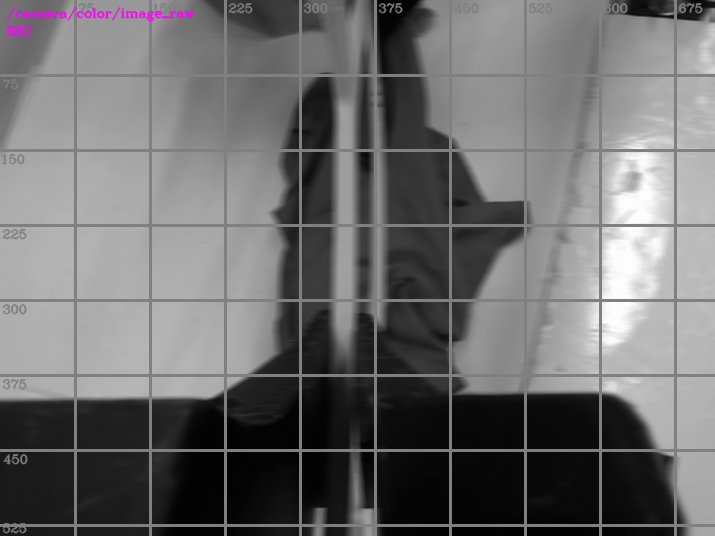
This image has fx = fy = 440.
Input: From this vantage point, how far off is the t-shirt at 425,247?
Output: 38.9 cm
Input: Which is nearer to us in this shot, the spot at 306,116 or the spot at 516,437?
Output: The spot at 516,437
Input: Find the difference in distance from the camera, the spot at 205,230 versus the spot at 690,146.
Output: 9.4 cm
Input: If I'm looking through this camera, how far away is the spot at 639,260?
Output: 39.6 cm
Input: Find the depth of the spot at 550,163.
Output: 43.1 cm
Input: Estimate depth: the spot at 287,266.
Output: 45.3 cm
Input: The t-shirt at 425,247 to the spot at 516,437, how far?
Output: 36.2 cm
